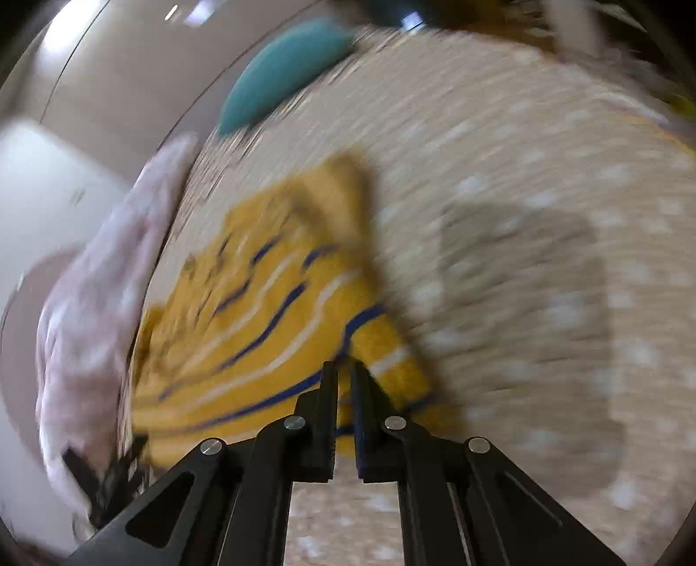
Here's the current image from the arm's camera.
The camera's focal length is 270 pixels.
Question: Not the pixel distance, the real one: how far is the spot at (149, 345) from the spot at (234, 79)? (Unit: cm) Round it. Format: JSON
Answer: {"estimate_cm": 192}

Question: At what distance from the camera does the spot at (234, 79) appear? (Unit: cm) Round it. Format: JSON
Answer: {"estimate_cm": 137}

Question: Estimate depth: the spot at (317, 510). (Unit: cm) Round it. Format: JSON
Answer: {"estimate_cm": 12}

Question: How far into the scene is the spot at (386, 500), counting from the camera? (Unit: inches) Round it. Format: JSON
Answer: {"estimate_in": 4}

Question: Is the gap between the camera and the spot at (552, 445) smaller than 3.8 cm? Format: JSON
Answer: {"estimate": false}

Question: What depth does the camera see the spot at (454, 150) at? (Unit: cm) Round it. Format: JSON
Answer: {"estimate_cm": 17}

